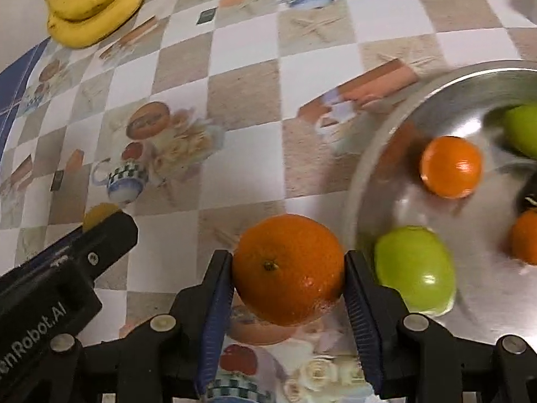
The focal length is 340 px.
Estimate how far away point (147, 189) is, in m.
0.267
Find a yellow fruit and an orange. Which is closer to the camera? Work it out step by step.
Yellow fruit: at (85, 33), depth ≈ 38.4 cm
Orange: at (287, 270), depth ≈ 10.0 cm
Comparison: 10.0 < 38.4
Closer: orange
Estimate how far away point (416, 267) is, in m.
0.154
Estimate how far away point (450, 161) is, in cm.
17.1
